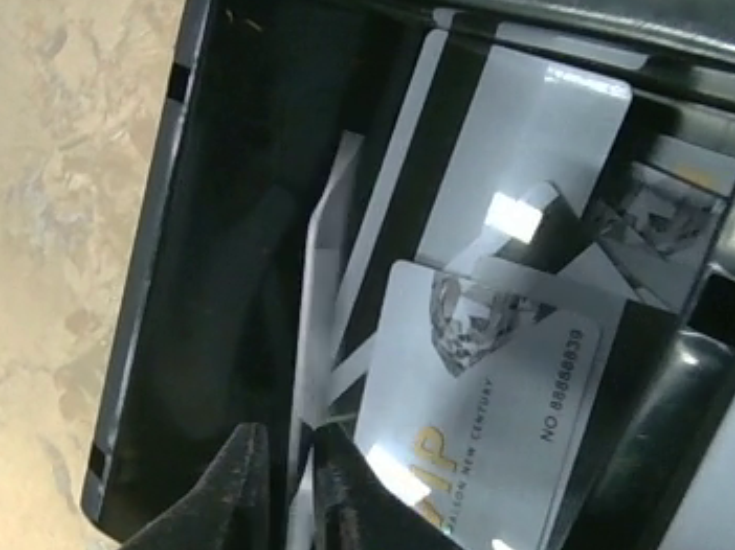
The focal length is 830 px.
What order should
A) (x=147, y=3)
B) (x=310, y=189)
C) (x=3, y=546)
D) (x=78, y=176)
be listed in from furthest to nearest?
1. (x=3, y=546)
2. (x=78, y=176)
3. (x=147, y=3)
4. (x=310, y=189)

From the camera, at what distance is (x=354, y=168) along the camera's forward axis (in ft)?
0.675

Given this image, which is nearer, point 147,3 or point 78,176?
point 147,3

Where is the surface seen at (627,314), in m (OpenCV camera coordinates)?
(0.051, 0.008, 0.168)

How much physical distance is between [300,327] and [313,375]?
0.013m

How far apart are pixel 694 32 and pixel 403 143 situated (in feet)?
0.352

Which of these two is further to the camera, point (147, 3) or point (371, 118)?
point (147, 3)

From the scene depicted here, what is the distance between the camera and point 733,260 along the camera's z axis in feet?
0.319

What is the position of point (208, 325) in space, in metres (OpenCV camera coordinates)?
(-0.037, 0.012, 0.191)

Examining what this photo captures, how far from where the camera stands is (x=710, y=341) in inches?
3.88

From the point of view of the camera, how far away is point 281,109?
0.593 ft

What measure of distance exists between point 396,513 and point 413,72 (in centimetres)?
12.9

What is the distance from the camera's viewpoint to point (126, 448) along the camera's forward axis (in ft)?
0.609

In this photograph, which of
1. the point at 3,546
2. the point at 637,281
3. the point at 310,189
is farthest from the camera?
the point at 3,546

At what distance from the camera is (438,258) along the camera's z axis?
0.644 ft

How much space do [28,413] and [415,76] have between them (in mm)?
266

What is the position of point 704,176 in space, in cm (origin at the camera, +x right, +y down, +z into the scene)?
(6.6, -1.9, 16.9)

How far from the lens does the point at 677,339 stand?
0.332ft

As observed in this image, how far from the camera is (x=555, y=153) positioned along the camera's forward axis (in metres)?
0.179

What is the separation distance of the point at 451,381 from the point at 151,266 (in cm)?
7.3

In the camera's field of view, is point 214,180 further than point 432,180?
No

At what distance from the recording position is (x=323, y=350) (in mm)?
215

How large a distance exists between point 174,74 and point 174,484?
0.100 meters
